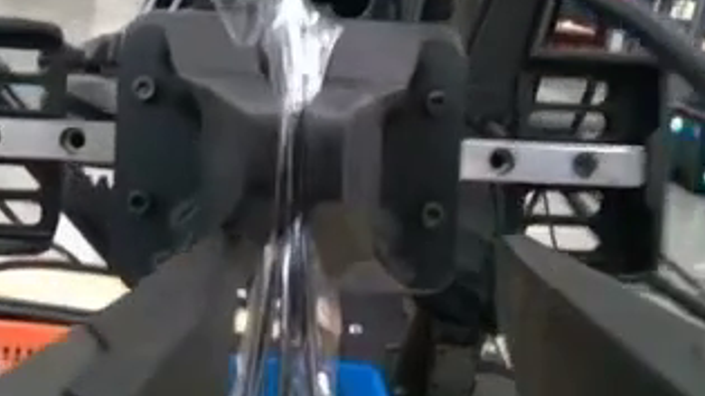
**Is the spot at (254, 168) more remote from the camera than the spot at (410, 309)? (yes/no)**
no

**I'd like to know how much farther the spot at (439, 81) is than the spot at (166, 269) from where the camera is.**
roughly 2.4 inches

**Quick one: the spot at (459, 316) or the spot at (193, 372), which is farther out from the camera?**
the spot at (459, 316)

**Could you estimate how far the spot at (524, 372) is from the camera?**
roughly 3.9 inches

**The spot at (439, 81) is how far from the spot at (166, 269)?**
roughly 3.2 inches

